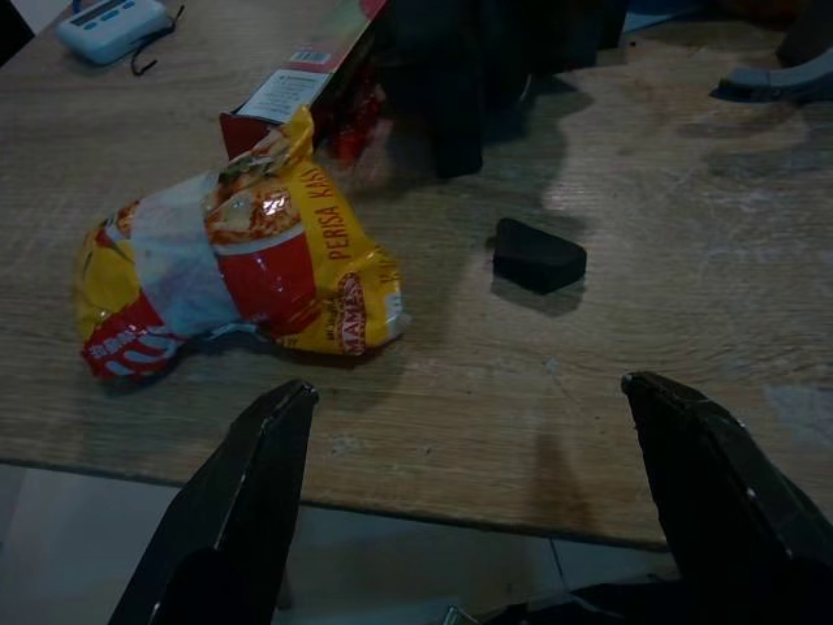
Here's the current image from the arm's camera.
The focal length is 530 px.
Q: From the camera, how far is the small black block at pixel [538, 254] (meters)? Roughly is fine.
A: Around 0.17 meters.
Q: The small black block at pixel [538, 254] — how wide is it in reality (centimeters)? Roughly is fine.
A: Roughly 2 centimeters.
